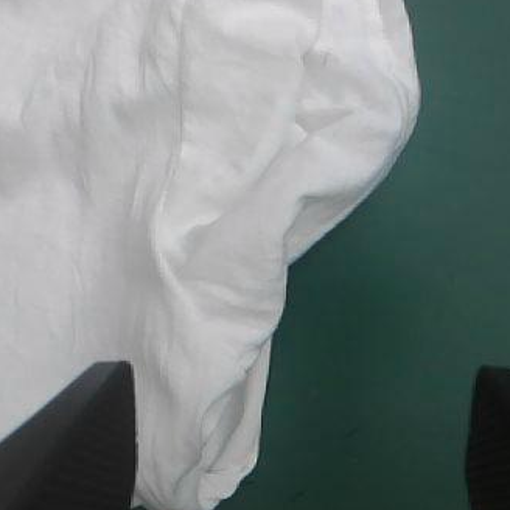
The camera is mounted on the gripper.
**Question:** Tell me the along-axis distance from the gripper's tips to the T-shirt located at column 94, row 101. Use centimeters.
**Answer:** 18.2 centimetres forward.

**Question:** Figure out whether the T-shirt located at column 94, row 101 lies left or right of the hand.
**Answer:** Left!

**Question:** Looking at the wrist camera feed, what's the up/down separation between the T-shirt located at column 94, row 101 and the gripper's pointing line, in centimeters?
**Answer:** Nudge it 1.2 centimetres up.

